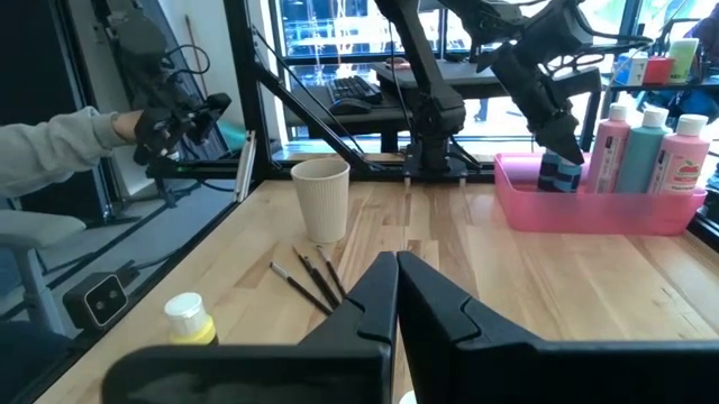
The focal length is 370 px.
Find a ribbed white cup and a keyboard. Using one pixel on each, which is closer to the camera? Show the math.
Ribbed white cup: pixel (318, 168), depth ≈ 54.5 cm
Keyboard: pixel (351, 88), depth ≈ 122.4 cm
Compare the depths: 54.5 < 122.4
Closer to the camera: ribbed white cup
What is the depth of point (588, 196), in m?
0.499
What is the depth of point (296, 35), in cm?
347.5
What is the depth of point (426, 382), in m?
0.074
